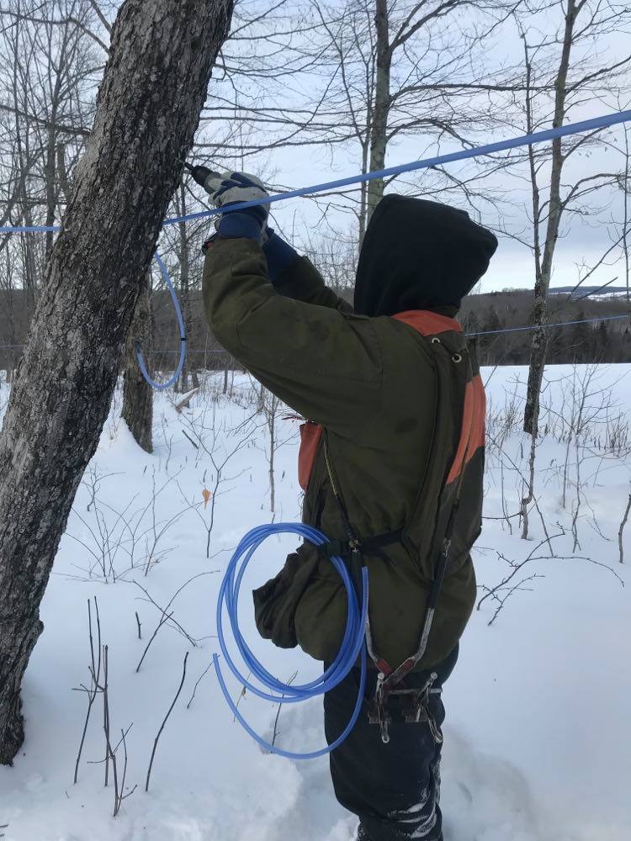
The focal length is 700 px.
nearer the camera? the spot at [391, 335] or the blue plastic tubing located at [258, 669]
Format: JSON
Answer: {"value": "spot at [391, 335]"}
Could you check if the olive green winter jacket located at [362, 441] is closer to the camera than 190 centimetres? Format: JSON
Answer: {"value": true}
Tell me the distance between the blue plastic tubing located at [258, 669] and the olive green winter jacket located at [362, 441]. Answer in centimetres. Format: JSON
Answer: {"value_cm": 68.6}
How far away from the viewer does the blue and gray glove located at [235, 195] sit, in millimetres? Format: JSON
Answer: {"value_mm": 1535}
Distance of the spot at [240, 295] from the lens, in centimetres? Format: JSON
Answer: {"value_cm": 131.6}
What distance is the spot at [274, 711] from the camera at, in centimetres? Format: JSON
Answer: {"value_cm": 215.8}
